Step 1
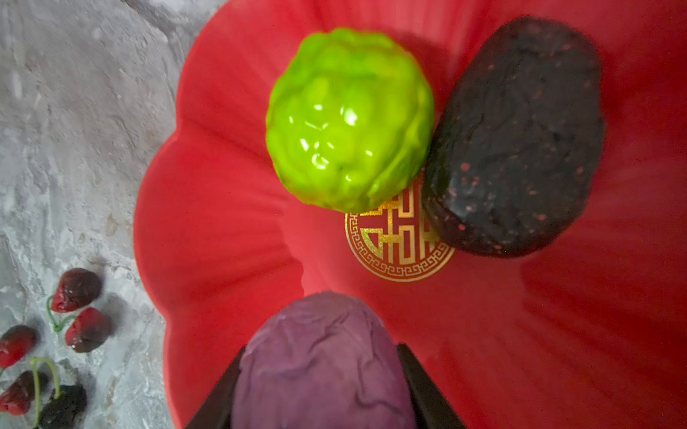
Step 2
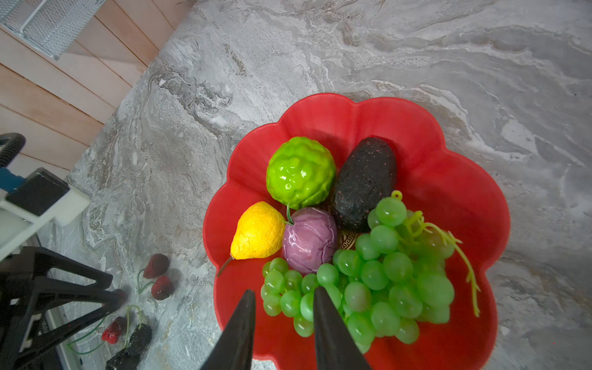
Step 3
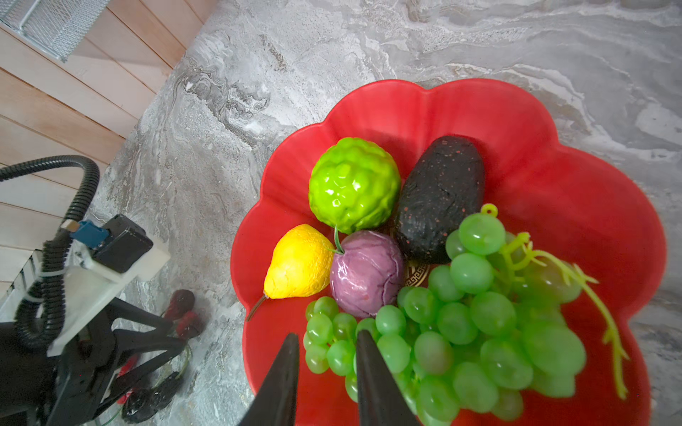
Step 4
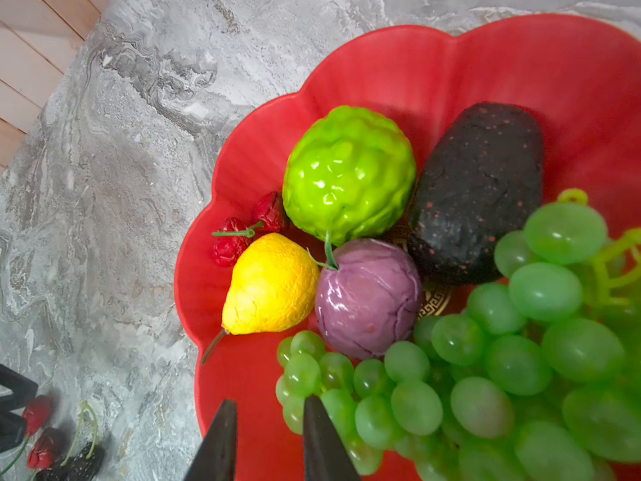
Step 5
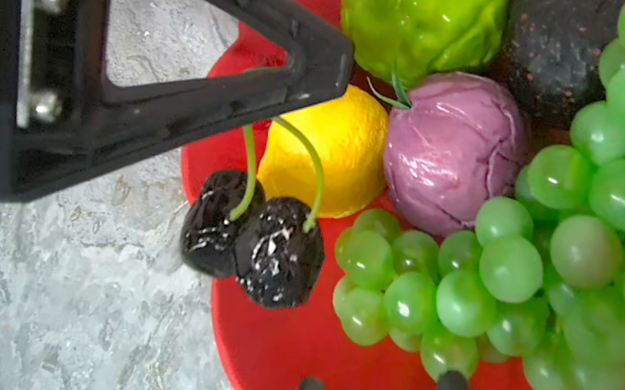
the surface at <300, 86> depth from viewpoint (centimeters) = 12.8
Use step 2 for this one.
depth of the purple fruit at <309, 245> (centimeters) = 17.7
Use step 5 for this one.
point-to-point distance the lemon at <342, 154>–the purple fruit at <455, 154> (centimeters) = 4.5
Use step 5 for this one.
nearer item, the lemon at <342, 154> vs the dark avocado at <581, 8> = dark avocado
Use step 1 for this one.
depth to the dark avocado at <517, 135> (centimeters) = 8.8
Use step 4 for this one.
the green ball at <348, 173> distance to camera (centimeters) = 14.4
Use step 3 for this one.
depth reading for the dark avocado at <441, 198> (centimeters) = 14.6
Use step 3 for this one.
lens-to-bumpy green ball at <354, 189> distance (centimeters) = 15.7
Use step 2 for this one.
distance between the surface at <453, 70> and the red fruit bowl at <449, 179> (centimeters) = 15.1
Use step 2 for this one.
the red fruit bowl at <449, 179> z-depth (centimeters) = 17.0
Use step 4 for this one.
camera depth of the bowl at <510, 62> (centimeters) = 17.3
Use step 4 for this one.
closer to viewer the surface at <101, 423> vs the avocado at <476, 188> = avocado at <476, 188>
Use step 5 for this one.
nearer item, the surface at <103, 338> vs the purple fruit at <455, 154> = purple fruit at <455, 154>
